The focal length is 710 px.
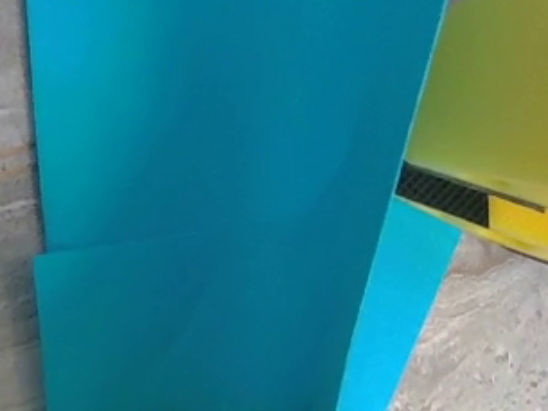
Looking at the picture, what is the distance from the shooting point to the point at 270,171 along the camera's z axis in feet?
0.33

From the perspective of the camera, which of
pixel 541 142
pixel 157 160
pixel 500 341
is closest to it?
pixel 541 142

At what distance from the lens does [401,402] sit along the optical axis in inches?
5.16

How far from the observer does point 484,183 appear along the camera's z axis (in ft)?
0.28

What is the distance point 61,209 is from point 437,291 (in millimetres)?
80

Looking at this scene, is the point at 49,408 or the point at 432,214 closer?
the point at 49,408

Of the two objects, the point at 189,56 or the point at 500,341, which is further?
the point at 500,341

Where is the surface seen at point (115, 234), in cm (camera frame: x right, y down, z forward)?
(-2.1, 0.4, 9.2)

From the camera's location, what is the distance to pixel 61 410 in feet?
0.28

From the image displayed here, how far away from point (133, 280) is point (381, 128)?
0.04 meters

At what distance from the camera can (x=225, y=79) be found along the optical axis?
0.10 meters

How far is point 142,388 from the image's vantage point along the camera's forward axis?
0.302 feet

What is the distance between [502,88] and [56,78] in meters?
0.05

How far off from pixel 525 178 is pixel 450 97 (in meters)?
0.01

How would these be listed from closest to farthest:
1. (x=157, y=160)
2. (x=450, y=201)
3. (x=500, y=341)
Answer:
(x=157, y=160), (x=450, y=201), (x=500, y=341)

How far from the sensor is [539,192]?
80 millimetres

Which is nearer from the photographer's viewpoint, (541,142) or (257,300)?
(541,142)

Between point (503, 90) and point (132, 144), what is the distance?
0.05 metres

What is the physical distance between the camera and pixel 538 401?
163mm

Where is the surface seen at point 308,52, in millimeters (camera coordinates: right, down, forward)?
(5, -22, 102)

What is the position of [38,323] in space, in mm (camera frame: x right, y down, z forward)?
(-29, 14, 87)

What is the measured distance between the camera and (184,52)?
3.85 inches
